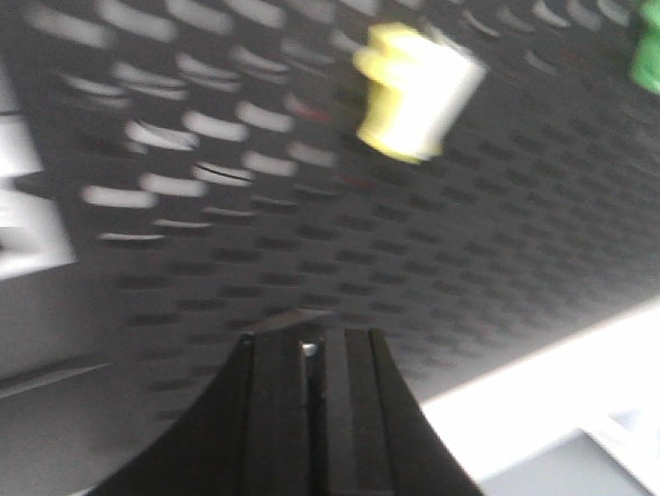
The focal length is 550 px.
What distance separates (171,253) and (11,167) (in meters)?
0.055

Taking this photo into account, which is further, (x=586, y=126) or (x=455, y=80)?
(x=586, y=126)

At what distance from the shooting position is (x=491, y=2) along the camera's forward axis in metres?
0.196

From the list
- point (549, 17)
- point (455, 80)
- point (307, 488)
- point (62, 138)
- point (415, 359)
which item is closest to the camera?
point (307, 488)

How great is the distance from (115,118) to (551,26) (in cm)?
16.4

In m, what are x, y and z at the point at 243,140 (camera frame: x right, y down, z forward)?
(-0.028, -0.035, 0.177)

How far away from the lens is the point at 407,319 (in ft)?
0.829

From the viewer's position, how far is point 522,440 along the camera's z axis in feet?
0.962

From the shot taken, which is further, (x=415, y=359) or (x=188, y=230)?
(x=415, y=359)

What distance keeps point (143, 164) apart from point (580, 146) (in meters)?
0.190

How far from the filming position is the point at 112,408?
24.4 centimetres

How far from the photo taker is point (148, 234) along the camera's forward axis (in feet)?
0.589

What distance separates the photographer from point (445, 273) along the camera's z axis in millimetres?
249

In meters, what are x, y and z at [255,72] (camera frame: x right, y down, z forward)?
(-0.023, -0.054, 0.169)

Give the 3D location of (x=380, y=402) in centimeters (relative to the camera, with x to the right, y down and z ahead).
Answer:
(0.8, 2.4, 8.8)

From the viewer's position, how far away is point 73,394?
23.3 centimetres

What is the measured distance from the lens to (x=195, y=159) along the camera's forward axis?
0.174 metres

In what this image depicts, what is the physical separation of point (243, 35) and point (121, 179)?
0.057 metres

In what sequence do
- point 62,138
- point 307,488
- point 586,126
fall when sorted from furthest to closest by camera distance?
point 586,126
point 62,138
point 307,488

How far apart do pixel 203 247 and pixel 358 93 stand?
76 millimetres

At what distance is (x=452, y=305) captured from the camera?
0.860 ft

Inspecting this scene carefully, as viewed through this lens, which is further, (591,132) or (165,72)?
(591,132)

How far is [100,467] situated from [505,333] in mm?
208
